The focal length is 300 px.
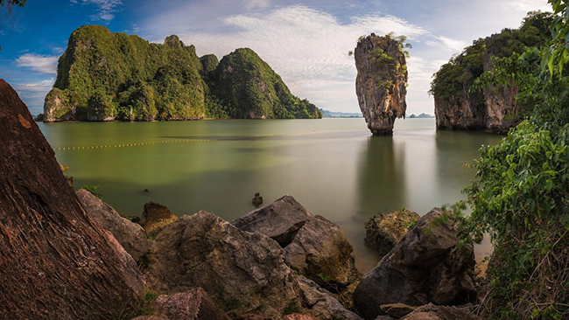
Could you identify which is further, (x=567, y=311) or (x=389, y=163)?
(x=389, y=163)

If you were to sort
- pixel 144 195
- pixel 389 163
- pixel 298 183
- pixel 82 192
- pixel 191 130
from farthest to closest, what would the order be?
pixel 191 130 → pixel 389 163 → pixel 298 183 → pixel 144 195 → pixel 82 192

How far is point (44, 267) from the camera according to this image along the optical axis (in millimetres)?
2531

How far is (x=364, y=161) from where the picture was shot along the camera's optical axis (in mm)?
24047

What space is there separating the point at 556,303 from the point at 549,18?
4624 cm

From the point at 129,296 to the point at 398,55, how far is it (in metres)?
40.8

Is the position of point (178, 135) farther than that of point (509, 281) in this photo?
Yes

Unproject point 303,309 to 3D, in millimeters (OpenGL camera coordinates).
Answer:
(248, -1965, -3955)

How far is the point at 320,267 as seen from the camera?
5.85m

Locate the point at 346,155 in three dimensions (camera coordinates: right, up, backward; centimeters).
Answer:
(569, 44, -2769)

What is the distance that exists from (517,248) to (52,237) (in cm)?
459

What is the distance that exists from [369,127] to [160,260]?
4096 cm

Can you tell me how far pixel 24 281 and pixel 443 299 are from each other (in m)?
5.03

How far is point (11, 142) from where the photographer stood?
8.17ft

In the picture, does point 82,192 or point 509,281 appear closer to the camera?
point 509,281

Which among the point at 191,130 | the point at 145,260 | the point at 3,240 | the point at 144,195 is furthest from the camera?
the point at 191,130

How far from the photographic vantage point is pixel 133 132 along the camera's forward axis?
5131 centimetres

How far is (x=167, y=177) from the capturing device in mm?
16609

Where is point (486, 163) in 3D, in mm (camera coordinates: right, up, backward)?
(2685, -41, -3998)

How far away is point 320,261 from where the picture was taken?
588cm

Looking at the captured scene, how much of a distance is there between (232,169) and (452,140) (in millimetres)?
30450

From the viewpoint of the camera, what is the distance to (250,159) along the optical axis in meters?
24.1

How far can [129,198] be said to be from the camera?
12641 millimetres
